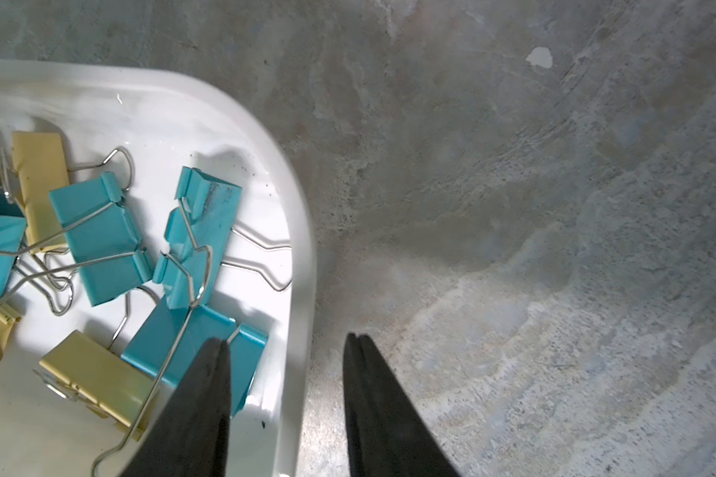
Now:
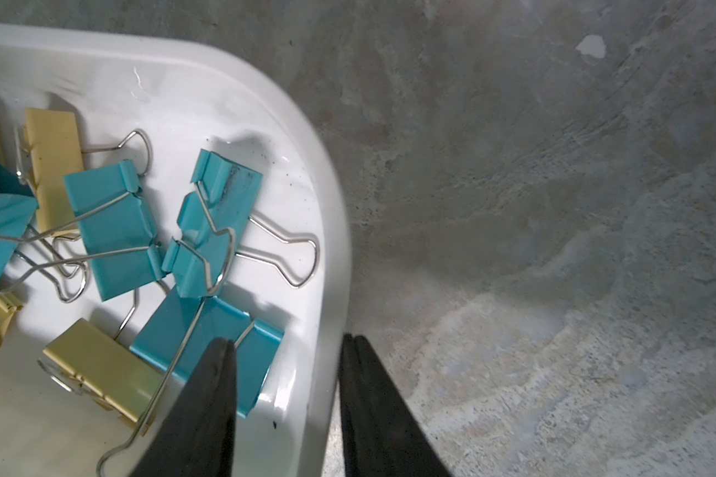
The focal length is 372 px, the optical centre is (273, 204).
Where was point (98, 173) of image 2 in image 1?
[82, 186]
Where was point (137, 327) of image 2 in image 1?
[128, 336]
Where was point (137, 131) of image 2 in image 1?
[119, 148]
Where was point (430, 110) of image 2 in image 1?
[396, 120]
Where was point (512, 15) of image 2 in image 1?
[467, 31]
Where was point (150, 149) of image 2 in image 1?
[132, 164]
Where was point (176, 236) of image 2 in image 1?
[164, 249]
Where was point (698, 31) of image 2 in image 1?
[633, 41]
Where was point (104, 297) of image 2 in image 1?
[94, 304]
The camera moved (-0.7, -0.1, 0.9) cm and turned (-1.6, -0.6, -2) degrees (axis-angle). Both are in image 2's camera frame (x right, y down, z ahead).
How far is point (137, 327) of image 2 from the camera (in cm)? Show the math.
In image 1: (128, 336)
Lens distortion: small, but non-square pixels can throw off triangulation
Depth: about 17.4 cm
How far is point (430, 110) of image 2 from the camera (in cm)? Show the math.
In image 1: (396, 120)
Lens distortion: small
Without the rotation = (396, 120) rotated by (1.6, 0.6, 2) degrees = (404, 113)
Disparity in x = 404 - 430 = -26 px
Pixels from centre = 404 - 273 = 131 px
Depth = (focal length * move right - pixels from centre * move ahead) / disparity = (372 * (-0.7) - 131 * 0.9) / (-26) = (-260.4 - 117.9) / (-26) = -378.3 / (-26) = 14.6 cm
